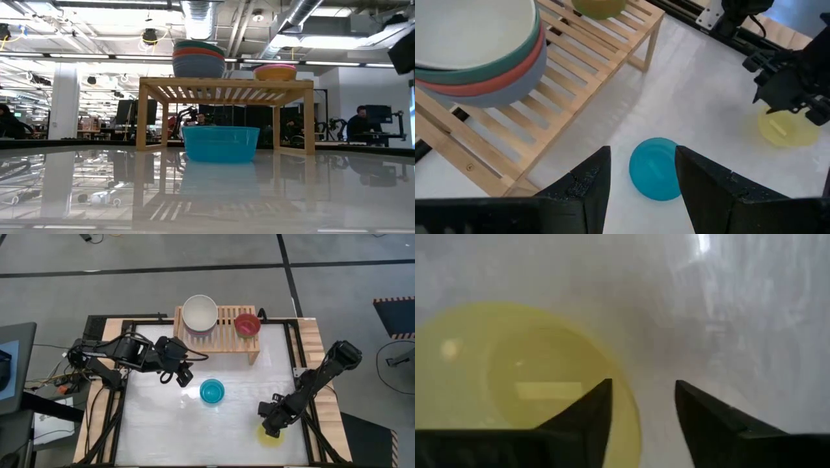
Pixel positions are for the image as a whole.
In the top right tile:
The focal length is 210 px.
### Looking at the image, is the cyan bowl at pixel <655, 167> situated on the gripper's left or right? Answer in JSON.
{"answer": "right"}

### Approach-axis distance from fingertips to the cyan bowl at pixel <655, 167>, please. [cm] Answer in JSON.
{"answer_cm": 29.2}

